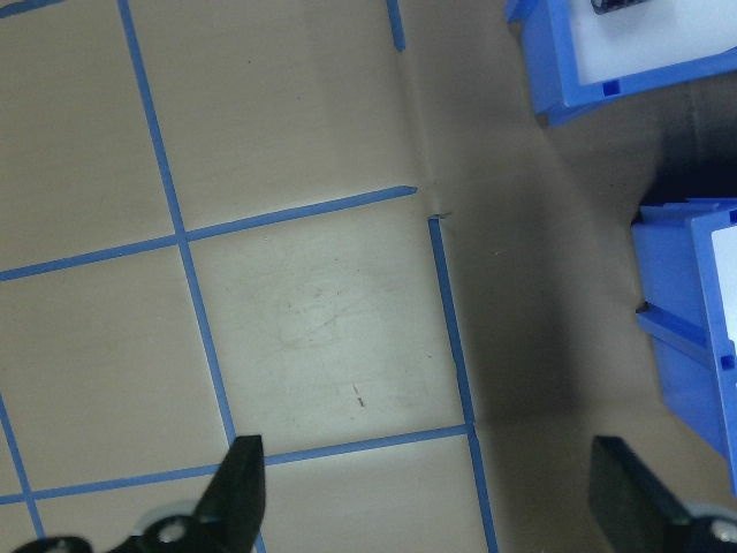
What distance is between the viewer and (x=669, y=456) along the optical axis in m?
0.503

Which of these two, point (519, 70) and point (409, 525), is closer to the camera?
point (519, 70)

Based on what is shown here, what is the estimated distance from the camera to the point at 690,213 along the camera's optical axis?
14.72 inches

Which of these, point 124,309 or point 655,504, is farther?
point 124,309

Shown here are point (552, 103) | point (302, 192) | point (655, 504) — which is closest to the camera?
point (655, 504)

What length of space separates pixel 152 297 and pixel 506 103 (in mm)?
383

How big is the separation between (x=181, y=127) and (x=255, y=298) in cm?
17.6

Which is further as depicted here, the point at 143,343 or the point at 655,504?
the point at 143,343

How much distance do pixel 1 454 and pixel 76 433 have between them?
3.67 inches

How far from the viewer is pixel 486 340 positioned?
19.82 inches

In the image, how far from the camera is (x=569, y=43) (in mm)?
338

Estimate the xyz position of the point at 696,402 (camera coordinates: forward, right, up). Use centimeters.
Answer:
(42.0, 25.5, -9.9)

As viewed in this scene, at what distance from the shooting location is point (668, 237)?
1.308 feet

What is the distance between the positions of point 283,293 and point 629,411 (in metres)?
0.346

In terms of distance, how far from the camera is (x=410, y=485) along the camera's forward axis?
1.742 ft

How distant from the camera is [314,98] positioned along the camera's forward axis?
0.487 m

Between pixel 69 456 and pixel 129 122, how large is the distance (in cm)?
35.3

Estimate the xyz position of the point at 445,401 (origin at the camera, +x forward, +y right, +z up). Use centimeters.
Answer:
(51.6, 6.9, -12.0)

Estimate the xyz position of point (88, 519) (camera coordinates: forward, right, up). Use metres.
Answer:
(0.570, -0.306, -0.260)

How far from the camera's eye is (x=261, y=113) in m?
0.493

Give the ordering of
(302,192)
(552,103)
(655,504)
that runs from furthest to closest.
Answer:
(302,192)
(552,103)
(655,504)

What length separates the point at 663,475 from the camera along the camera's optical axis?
0.505m

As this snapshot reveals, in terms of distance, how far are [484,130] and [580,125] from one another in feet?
0.276
